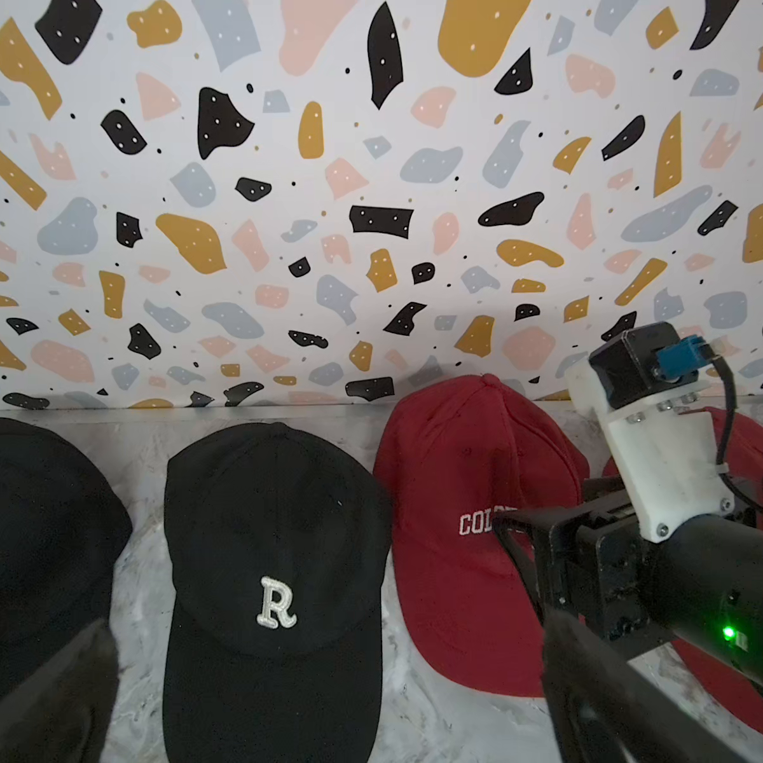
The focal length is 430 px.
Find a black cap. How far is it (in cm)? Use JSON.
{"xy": [277, 512], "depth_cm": 30.0}
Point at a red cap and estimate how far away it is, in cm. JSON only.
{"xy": [476, 456], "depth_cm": 34.3}
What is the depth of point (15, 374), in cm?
46.0
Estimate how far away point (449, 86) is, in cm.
28.4
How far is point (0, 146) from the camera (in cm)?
30.2
